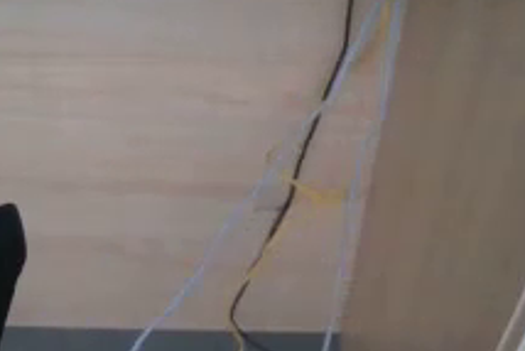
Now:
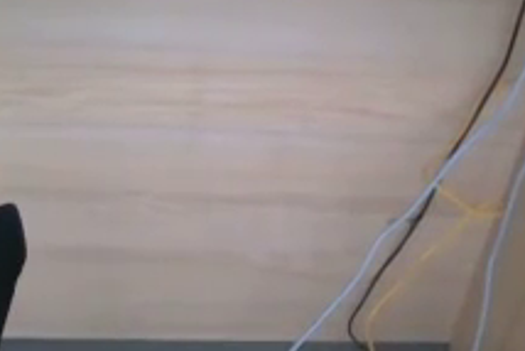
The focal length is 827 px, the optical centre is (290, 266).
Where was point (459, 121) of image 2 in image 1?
[310, 108]
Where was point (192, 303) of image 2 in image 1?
[73, 290]
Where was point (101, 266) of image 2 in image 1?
out of view
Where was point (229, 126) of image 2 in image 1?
[78, 111]
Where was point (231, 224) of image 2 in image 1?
[98, 211]
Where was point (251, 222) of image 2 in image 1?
[117, 208]
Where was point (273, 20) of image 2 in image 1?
[104, 4]
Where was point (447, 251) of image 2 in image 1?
[321, 240]
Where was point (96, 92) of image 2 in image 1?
out of view
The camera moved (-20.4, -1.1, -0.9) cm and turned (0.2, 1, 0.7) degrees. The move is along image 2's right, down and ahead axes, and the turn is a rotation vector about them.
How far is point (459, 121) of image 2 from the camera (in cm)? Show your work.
In image 1: (310, 108)
Lens distortion: small
Corrected for the turn = (310, 108) rotated by (-0.2, -1, -0.7) degrees = (294, 111)
Parallax in x = 294 - 459 = -165 px
Pixels from centre = 294 - 290 = 4 px
Depth = (focal length · move right - pixels from centre · move ahead) / parallax = (827 · (-20.4) - 4 · (-0.9)) / (-165) = (-16870.8 - (-3.6)) / (-165) = -16867.2 / (-165) = 102.2 cm
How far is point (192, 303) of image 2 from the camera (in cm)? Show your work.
In image 1: (73, 290)
Lens distortion: small
Corrected for the turn = (73, 290) rotated by (-0.2, -1, -0.7) degrees = (58, 296)
Parallax in x = 58 - 192 = -134 px
Pixels from centre = 58 - 290 = -232 px
Depth = (focal length · move right - pixels from centre · move ahead) / parallax = (827 · (-20.4) - (-232) · (-0.9)) / (-134) = (-16870.8 - 208.8) / (-134) = -17079.6 / (-134) = 127.5 cm
